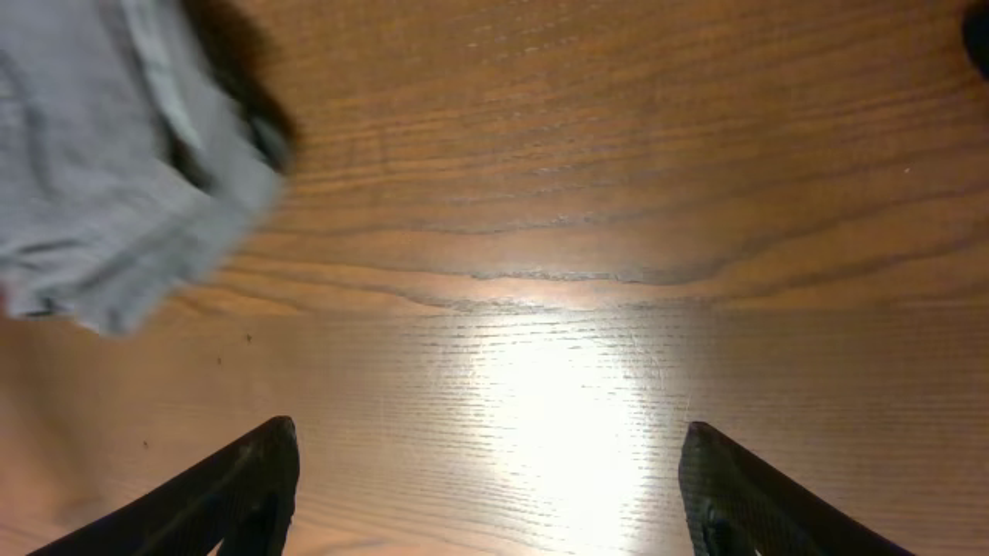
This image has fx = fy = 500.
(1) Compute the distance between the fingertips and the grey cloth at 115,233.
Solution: Roughly 384 millimeters.
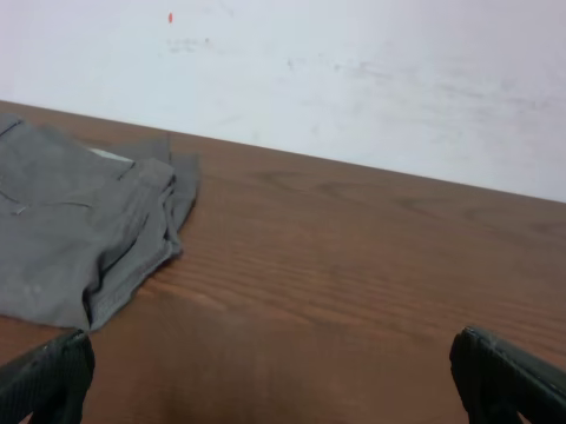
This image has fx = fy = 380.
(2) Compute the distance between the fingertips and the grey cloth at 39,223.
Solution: Roughly 327 millimeters.
